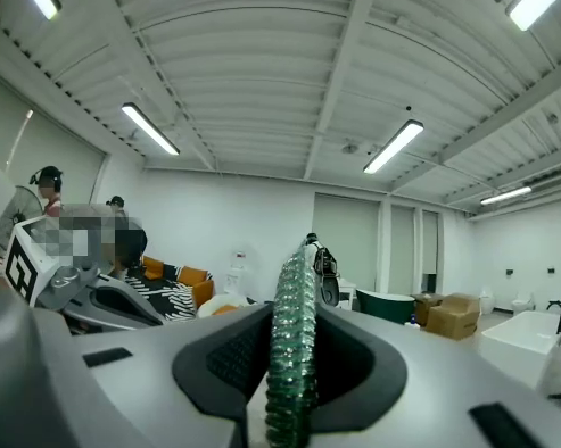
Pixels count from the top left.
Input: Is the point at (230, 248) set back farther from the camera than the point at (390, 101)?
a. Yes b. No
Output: a.
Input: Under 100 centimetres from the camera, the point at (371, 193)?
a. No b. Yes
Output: a.
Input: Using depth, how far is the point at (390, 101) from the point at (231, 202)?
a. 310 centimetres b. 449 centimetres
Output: a.
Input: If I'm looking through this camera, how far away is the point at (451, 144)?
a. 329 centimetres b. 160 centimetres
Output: b.
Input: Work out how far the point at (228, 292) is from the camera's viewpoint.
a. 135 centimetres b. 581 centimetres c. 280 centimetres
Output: c.
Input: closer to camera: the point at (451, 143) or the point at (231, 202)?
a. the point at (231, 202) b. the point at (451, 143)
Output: b.
